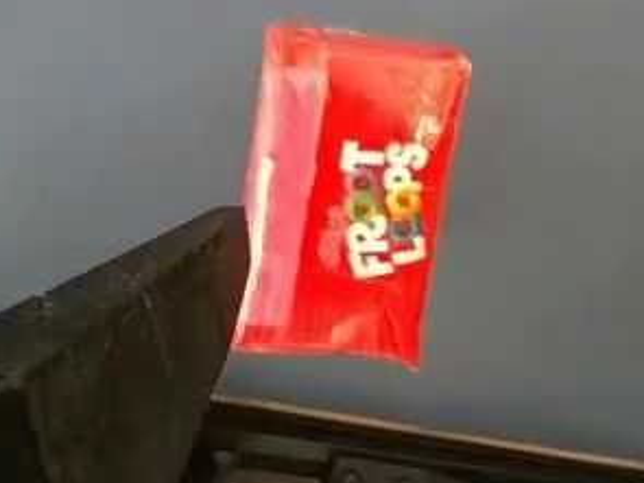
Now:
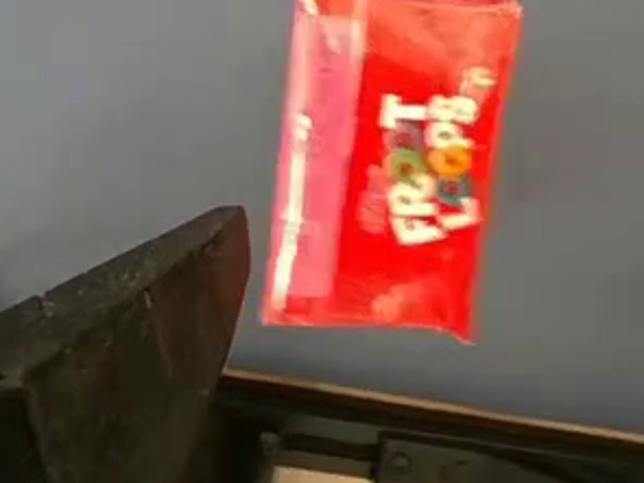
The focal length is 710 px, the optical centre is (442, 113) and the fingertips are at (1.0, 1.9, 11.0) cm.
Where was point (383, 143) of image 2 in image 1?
[343, 186]
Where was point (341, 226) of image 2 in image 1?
[301, 261]
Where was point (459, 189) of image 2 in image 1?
[411, 227]
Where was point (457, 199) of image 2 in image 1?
[408, 237]
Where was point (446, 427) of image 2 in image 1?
[395, 445]
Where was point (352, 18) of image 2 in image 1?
[316, 70]
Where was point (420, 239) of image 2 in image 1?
[374, 273]
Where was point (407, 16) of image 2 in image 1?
[366, 69]
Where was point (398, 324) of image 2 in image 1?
[353, 352]
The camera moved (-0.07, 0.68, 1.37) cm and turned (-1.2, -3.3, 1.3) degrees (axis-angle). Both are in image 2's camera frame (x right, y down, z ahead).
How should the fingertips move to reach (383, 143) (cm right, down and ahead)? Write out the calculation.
In image 1: (343, 186)
Lens distortion: small
Corrected for the turn = (343, 186) rotated by (1.2, 3.3, -1.3) degrees = (386, 172)
Shift in y = 172 - 143 = 29 px
Pixels from centre = 172 - 113 = 59 px
Depth = (focal length · move down - pixels from centre · move ahead) / shift = (710 · 0.68 - 59 · 1.37) / 29 = (482.8 - 80.83) / 29 = 401.97 / 29 = 13.9 cm
Right of the camera = (x - centre x) · depth / focal length = (383 - 442) · 13.9 / 710 = -1.2 cm
Down from the camera = (y - centre y) · depth / focal length = (143 - 113) · 13.9 / 710 = 0.6 cm
Offset = (right, down, depth) - fingertips = (-1.2, 0.6, 13.9) - (1.0, 1.9, 11.0) = (-2.2, -1.3, 2.9) cm
Between the fingers? no
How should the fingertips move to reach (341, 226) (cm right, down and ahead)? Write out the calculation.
In image 1: (301, 261)
Lens distortion: small
Corrected for the turn = (301, 261) rotated by (1.2, 3.3, -1.3) degrees = (347, 247)
Shift in y = 247 - 226 = 21 px
Pixels from centre = 247 - 113 = 134 px
Depth = (focal length · move down - pixels from centre · move ahead) / shift = (710 · 0.68 - 134 · 1.37) / 21 = (482.8 - 183.58) / 21 = 299.22 / 21 = 14.2 cm
Right of the camera = (x - centre x) · depth / focal length = (341 - 442) · 14.2 / 710 = -2.0 cm
Down from the camera = (y - centre y) · depth / focal length = (226 - 113) · 14.2 / 710 = 2.3 cm
Offset = (right, down, depth) - fingertips = (-2.0, 2.3, 14.2) - (1.0, 1.9, 11.0) = (-3.0, 0.4, 3.2) cm
Between the fingers? no
